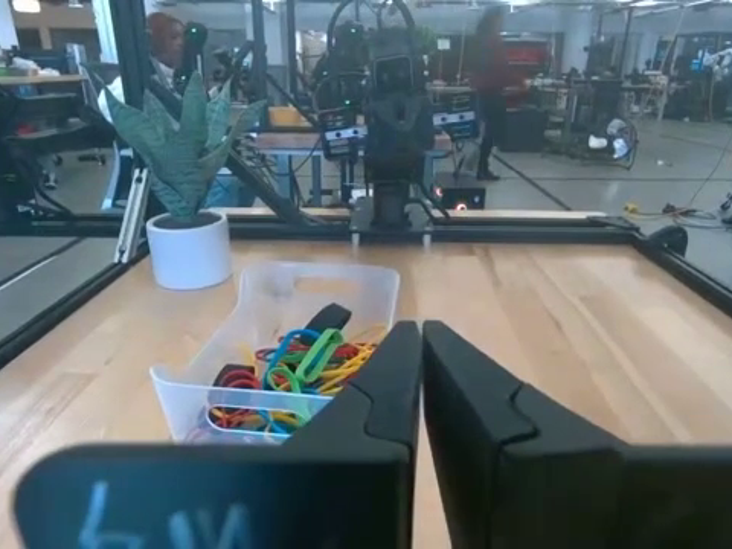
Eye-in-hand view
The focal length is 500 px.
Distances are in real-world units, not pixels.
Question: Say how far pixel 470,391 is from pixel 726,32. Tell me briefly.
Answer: Approximately 190 in.

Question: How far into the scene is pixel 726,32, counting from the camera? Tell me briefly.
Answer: About 143 in.

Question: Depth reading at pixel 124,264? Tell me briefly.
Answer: Pixel 124,264 sits about 26 in away.

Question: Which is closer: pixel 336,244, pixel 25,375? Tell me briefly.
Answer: That's pixel 25,375.

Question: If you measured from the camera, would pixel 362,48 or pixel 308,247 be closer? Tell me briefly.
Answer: Pixel 362,48 is closer.

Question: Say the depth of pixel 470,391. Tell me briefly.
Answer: The camera is 3 in from pixel 470,391.

